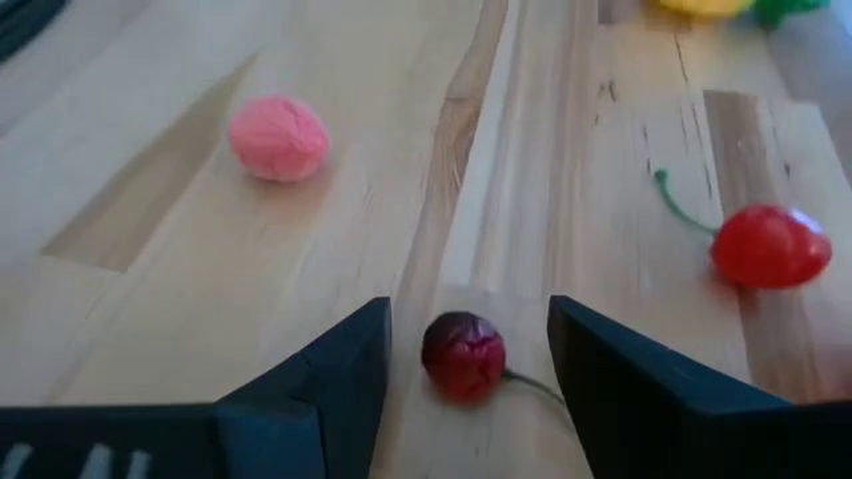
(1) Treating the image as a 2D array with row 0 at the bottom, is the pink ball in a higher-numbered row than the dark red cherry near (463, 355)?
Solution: Yes.
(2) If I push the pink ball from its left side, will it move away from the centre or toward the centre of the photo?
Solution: Toward the centre.
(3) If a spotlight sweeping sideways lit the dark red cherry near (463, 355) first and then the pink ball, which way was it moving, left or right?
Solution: Left.
